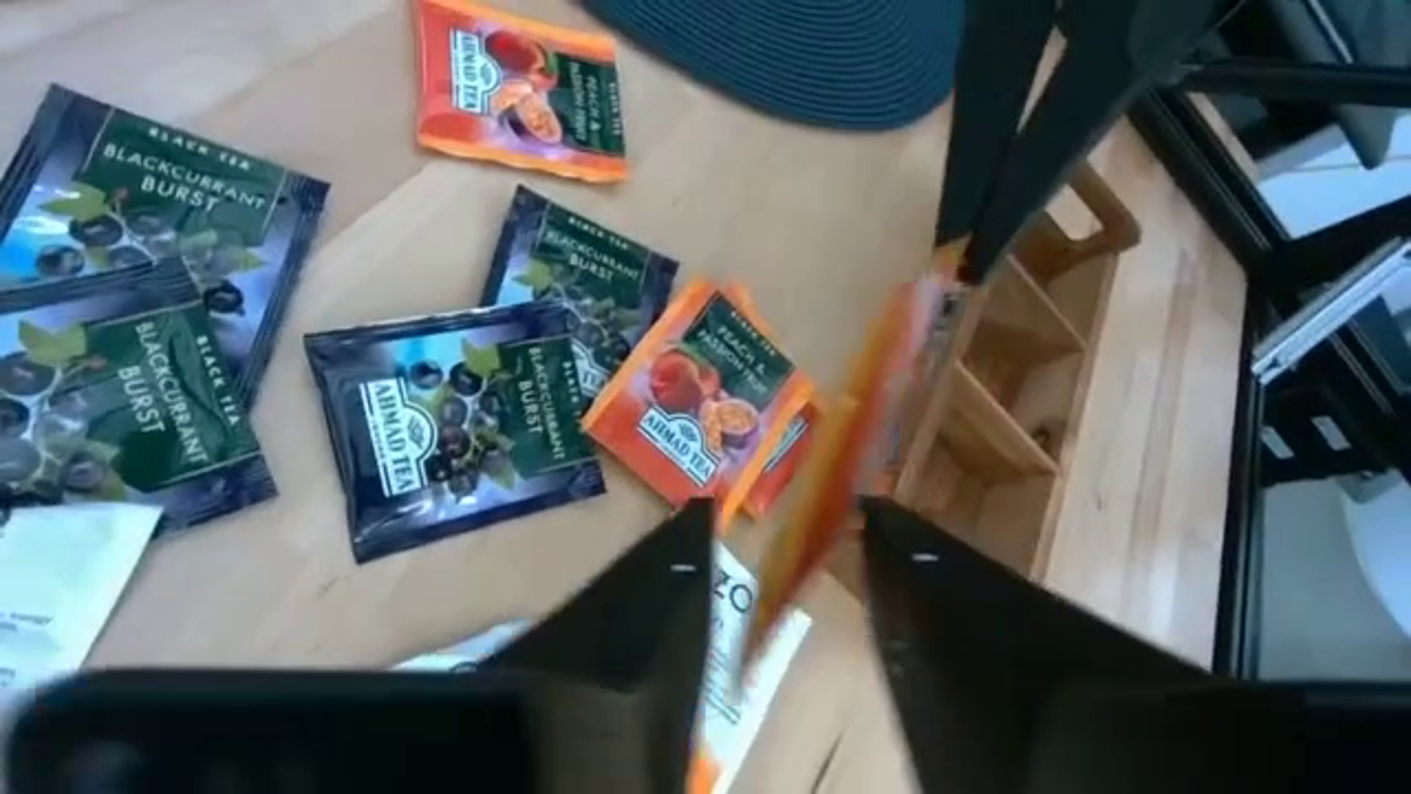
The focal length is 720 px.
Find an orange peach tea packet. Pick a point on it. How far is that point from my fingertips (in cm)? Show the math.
Where the fingertips would meet: pixel (778, 530), depth ≈ 11.0 cm
Orange peach tea packet: pixel (702, 398), depth ≈ 26.8 cm
Forward = object depth - fingertip depth = 26.8 - 11.0 = 15.8 cm
Right of the fingertips ≈ -1.4 cm
Down from the fingertips ≈ -2.2 cm
Distance = √(forward² + right² + down²) = √(15.8² + (-1.4)² + (-2.2)²) = 16.0 cm
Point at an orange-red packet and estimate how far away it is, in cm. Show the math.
Pixel: (521, 102)
Edge pixels: (422, 70), (621, 109)
Apparent size = √((621 - 422)² + (109 - 70)²) = 203 px
Physical size ≈ 7.5 cm
Distance = focal length · physical size / apparent size = 720 · 7.5 / 203 = 26.6 cm
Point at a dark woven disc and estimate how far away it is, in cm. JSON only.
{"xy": [834, 62], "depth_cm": 37.0}
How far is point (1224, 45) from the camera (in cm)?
73.5
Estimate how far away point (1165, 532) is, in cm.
42.2
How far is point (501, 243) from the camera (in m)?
0.242
